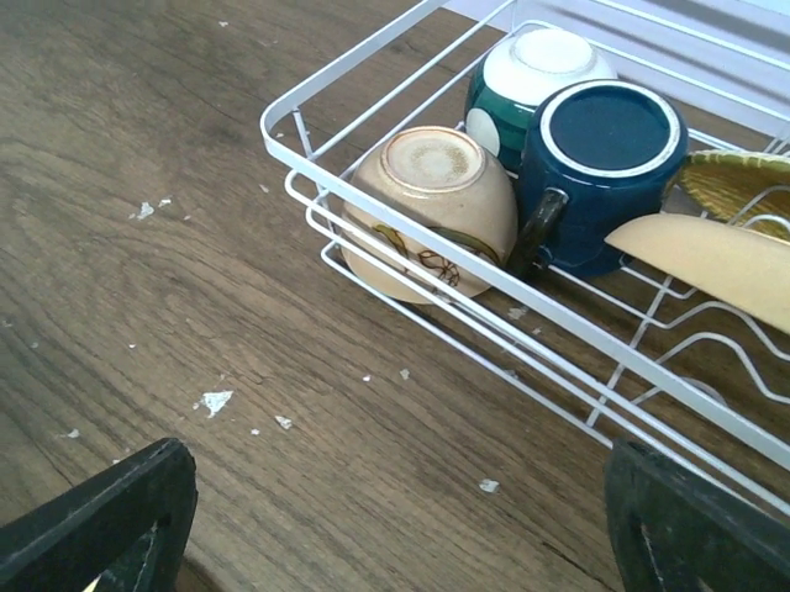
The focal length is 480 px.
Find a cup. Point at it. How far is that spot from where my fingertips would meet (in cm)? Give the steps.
Where the fingertips would meet: at (400, 469), depth ≈ 9.5 cm
Cup: at (607, 141), depth ≈ 25.1 cm
Forward = object depth - fingertip depth = 25.1 - 9.5 = 15.6 cm
Right of the fingertips ≈ 11.1 cm
Down from the fingertips ≈ -11.6 cm
Distance = √(forward² + right² + down²) = √(15.6² + 11.1² + (-11.6)²) = 22.4 cm
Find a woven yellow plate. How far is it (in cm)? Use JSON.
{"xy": [725, 184], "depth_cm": 28.8}
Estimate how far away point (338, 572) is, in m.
0.235
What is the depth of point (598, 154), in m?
0.248
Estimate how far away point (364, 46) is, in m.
0.267
